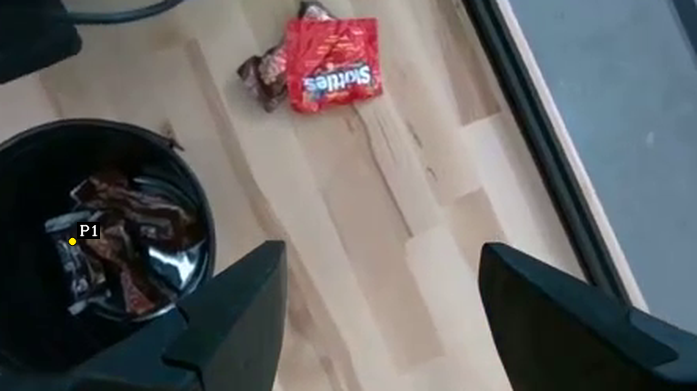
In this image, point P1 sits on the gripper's left.
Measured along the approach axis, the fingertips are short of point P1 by 0.228 m.
